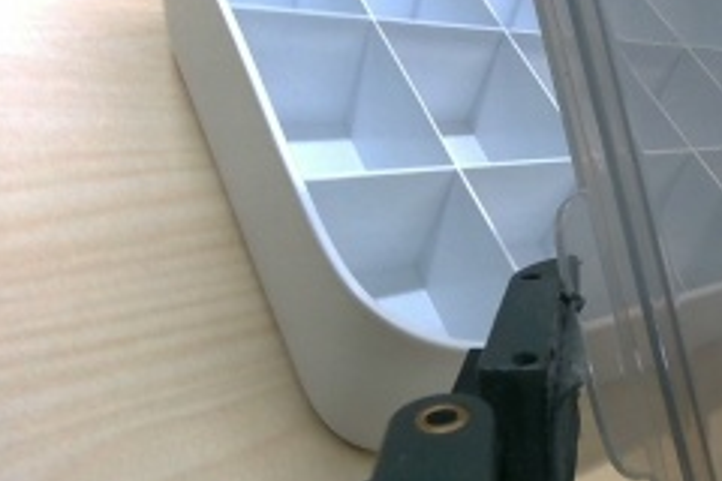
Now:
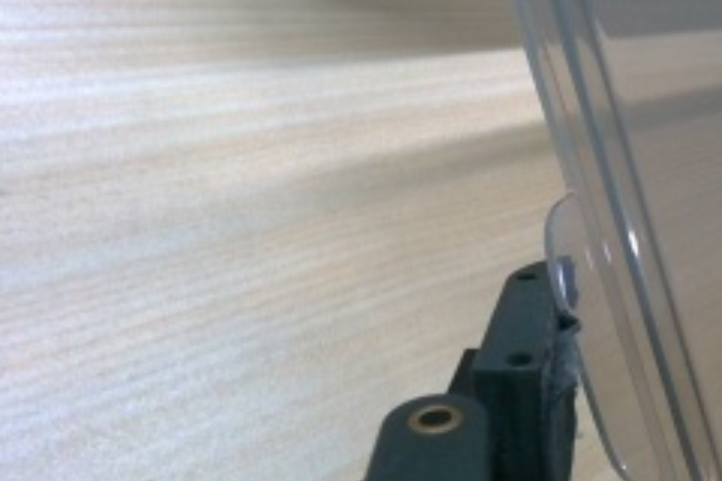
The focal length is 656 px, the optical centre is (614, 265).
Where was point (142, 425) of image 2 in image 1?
out of view
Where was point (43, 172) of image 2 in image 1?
out of view
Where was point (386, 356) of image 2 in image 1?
out of view
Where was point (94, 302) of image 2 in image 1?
out of view
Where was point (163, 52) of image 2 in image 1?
out of view
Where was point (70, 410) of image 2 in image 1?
out of view
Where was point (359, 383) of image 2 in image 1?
out of view
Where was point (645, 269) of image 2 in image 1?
moved
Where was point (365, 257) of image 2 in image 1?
out of view
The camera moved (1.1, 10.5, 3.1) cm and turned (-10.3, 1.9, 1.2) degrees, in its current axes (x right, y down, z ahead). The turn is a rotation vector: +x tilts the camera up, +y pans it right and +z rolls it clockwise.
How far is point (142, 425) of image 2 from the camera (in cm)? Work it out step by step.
Match in image 1: out of view, so can't triangulate
Estimated depth ≈ 11.5 cm
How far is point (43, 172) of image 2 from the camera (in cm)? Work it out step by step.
Match in image 1: out of view, so can't triangulate
Estimated depth ≈ 12.6 cm
